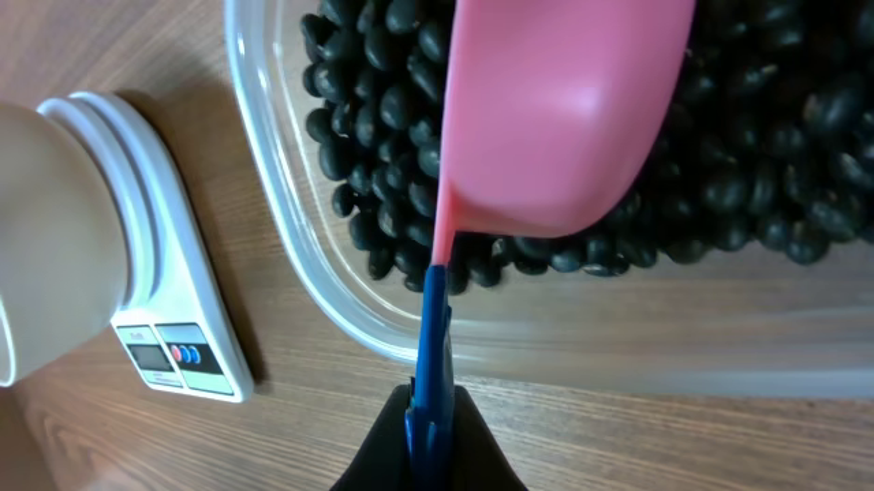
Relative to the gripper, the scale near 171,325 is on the left.
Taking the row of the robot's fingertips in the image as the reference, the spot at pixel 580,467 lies below it.
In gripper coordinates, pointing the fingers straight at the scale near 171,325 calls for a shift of 6.9 in left and 4.0 in down.
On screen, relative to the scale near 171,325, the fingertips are lower.
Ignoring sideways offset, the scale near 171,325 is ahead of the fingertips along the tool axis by 6.8 in.
